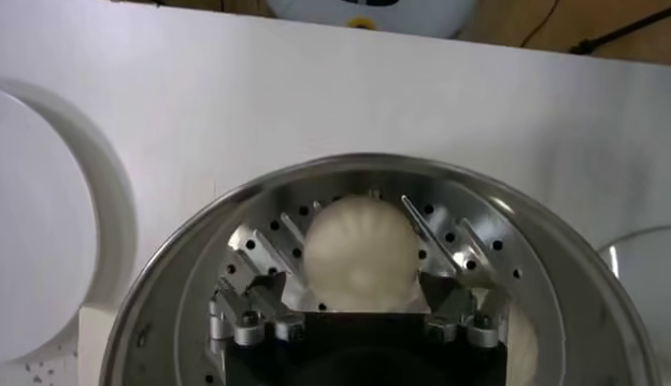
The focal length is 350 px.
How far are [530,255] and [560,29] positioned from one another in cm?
108.2

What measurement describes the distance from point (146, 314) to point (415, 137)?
0.300 metres

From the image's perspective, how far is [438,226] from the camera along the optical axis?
0.247 meters

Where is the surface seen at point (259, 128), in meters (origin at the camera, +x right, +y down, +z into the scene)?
(-0.084, -0.071, 0.391)

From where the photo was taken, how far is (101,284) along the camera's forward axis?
416mm

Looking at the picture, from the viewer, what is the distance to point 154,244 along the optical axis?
409 mm

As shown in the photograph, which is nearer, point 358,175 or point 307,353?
point 307,353

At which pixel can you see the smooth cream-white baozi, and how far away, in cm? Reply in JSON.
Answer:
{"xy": [360, 255], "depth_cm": 20.6}

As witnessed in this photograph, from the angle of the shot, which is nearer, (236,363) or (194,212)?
(236,363)

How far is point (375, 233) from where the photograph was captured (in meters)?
0.209

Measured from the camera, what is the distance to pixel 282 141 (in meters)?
0.392

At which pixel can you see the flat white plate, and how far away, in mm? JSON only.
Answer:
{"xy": [38, 266], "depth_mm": 409}

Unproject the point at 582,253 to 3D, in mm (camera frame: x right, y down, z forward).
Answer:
(122, 30, 172)

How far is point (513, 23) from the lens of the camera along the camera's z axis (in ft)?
3.380

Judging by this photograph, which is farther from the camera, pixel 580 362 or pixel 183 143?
pixel 183 143

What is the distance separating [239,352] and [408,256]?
13.0cm

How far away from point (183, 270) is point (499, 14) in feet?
3.742

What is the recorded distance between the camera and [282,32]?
382 millimetres

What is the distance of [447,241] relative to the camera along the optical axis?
0.813 ft
